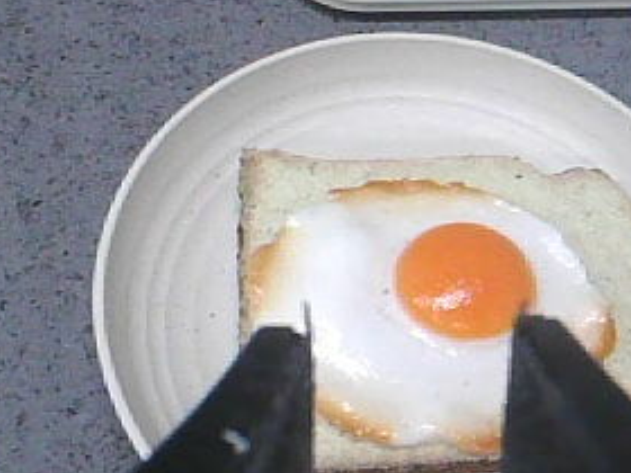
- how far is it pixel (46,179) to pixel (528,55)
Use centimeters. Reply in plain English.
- The distance is about 18.4 centimeters.
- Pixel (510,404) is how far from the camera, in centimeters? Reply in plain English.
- Pixel (510,404) sits about 11.7 centimeters away.
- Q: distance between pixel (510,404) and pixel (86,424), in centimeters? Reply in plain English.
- Estimated: 22.4 centimeters.
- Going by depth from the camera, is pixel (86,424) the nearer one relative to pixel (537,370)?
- No.
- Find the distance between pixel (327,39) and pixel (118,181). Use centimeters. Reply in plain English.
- Roughly 10.0 centimeters in a straight line.
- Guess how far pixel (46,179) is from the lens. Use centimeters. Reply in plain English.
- About 36.7 centimeters.
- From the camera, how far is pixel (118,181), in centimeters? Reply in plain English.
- 36.9 centimeters from the camera.
